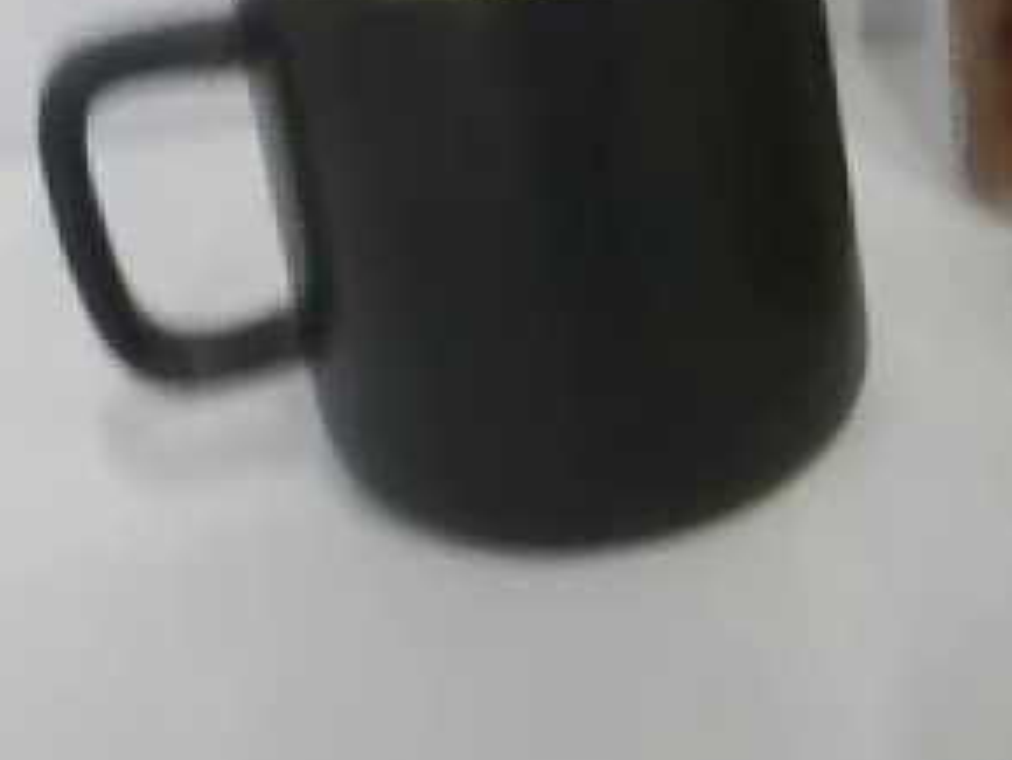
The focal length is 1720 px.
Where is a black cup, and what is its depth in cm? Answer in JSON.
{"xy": [530, 40], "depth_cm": 21.3}
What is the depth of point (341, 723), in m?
0.229
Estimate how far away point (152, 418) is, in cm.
29.7
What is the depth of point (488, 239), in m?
0.228
